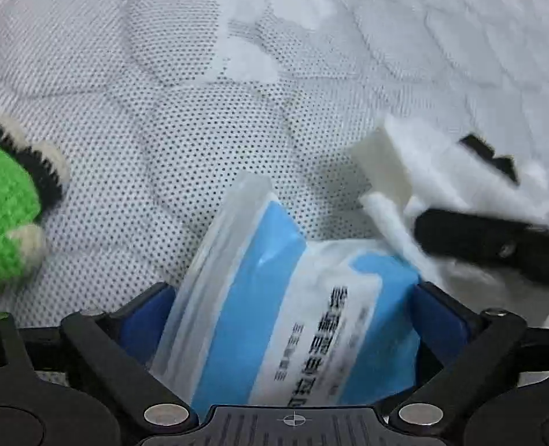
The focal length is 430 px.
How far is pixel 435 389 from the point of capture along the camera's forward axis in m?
0.071

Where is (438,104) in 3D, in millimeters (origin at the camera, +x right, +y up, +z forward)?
(103, 74, 252)

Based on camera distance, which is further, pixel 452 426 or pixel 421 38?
pixel 421 38

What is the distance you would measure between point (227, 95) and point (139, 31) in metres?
0.055

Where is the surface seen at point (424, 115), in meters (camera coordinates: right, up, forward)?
(0.090, 0.063, 0.243)

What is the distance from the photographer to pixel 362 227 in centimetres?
20.4

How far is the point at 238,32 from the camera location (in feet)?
0.689

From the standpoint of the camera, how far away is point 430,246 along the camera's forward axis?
0.565ft

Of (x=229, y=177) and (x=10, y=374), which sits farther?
(x=229, y=177)

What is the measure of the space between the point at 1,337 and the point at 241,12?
0.654 feet

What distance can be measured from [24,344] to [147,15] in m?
0.171

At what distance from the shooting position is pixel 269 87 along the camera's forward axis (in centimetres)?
20.6

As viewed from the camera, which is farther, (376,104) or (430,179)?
(376,104)

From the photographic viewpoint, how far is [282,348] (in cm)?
12.6

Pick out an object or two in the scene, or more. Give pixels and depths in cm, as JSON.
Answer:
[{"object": "quilted mattress", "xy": [177, 6], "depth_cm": 20.0}, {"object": "blue-and-white wipe pack", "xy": [293, 312], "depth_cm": 12.6}]

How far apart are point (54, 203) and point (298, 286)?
0.098 metres

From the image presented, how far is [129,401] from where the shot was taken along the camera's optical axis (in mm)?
69

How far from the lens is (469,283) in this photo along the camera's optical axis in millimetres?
168
